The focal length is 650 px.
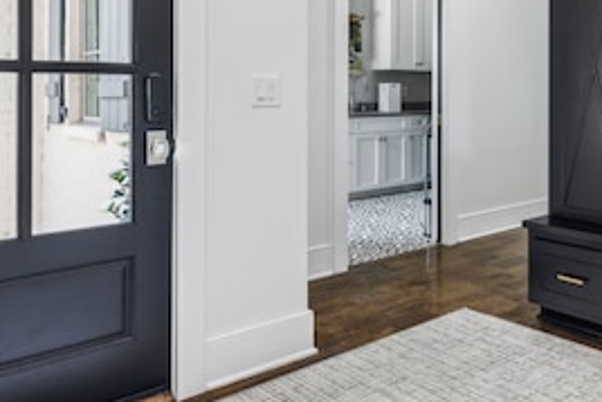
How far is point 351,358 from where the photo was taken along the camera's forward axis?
2.89 m

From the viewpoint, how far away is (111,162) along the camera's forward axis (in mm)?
2440

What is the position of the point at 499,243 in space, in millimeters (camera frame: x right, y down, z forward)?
(1458, 319, 4650)

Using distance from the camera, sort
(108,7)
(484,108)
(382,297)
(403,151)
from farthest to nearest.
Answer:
(403,151), (484,108), (382,297), (108,7)

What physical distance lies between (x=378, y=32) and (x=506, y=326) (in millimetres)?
4742

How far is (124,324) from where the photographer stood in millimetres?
2550

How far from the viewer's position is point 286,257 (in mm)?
2828

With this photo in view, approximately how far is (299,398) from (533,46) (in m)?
3.67

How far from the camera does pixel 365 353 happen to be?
2924mm

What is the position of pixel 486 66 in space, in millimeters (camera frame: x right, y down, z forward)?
(1413, -1023, 4707)

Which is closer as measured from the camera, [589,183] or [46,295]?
[46,295]

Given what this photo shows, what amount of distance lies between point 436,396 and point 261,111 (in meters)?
1.28

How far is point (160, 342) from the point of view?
262 cm

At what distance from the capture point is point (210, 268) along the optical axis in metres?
2.63

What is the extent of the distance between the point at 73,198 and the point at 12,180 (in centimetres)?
19

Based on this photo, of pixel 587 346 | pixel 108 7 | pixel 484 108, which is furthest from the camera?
pixel 484 108

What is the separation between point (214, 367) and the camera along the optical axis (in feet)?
8.86

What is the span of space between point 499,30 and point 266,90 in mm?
2824

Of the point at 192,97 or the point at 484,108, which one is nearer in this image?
the point at 192,97

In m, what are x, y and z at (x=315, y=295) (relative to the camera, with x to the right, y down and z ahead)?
(0.11, 0.50, 3.77)

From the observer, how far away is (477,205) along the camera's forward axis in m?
4.86

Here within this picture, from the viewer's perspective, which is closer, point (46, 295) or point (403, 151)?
point (46, 295)

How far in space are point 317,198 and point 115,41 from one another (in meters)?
1.91
